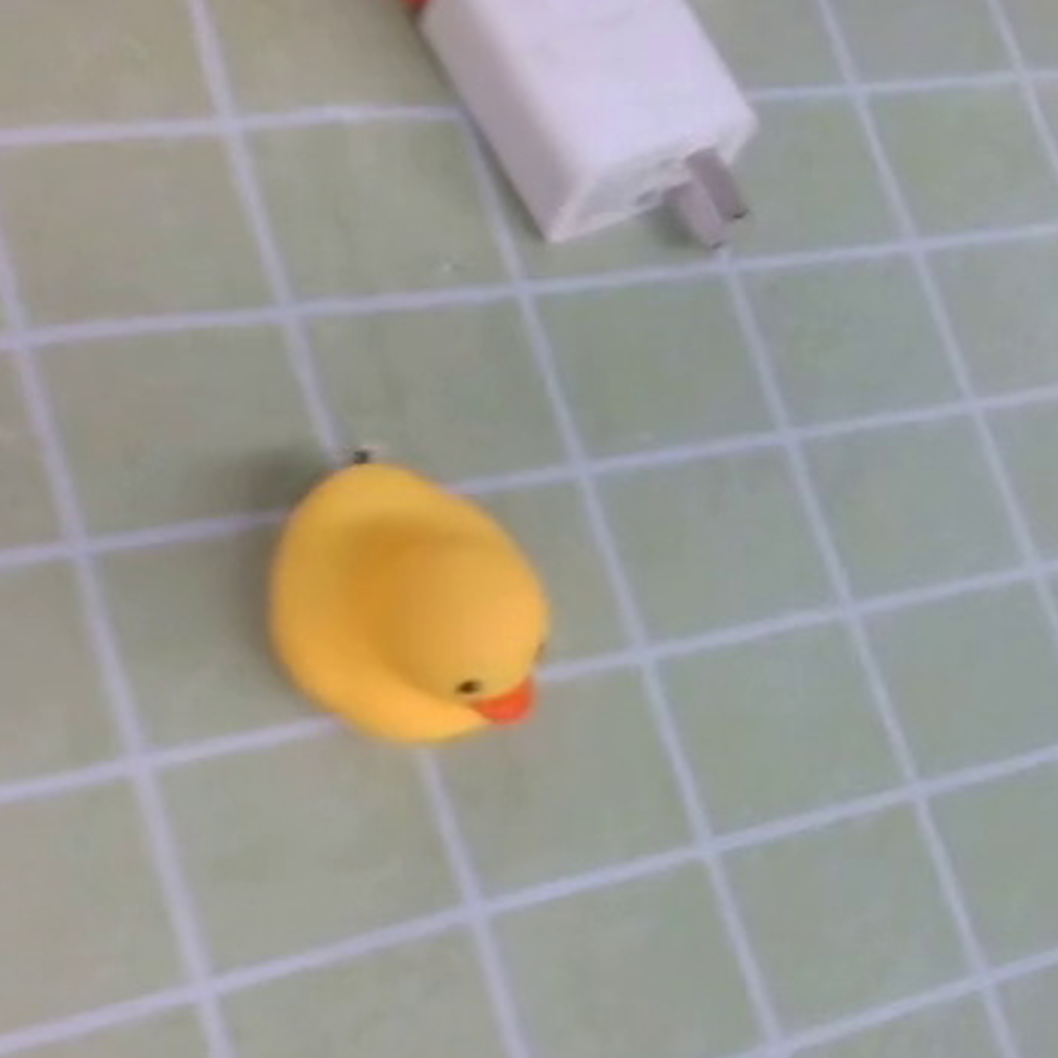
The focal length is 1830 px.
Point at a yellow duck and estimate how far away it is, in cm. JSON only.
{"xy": [404, 610], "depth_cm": 30.0}
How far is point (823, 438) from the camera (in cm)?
38.5
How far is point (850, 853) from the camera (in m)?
0.356
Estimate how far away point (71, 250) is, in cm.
33.4
